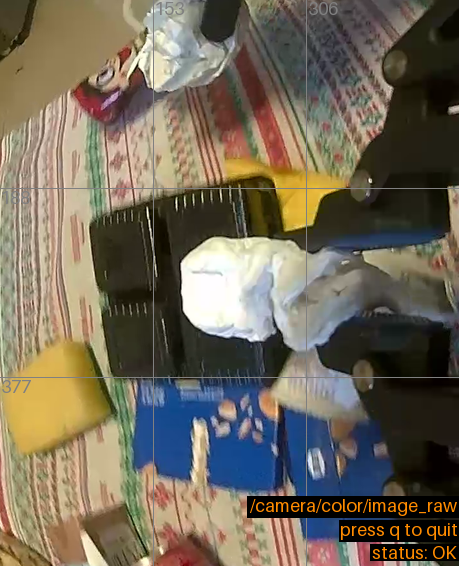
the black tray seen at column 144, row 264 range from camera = 21 centimeters
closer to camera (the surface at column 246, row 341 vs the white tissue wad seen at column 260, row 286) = the white tissue wad seen at column 260, row 286
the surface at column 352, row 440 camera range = 17 centimeters
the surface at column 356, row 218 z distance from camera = 8 centimeters
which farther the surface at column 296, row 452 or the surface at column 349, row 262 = the surface at column 296, row 452
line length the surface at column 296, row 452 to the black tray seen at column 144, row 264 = 13 centimeters
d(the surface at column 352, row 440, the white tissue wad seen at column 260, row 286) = 11 centimeters
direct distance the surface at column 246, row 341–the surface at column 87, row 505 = 18 centimeters
